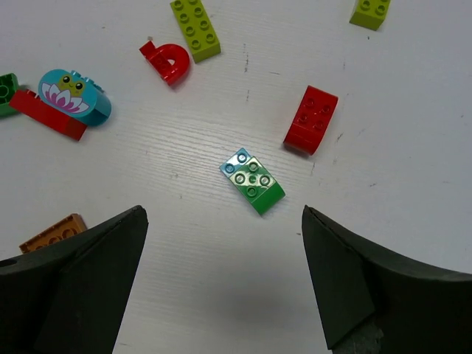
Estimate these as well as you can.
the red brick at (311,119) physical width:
3 cm
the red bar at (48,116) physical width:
2 cm
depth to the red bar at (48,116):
28 cm
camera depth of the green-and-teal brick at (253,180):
27 cm
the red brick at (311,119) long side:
6 cm
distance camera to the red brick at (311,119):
27 cm
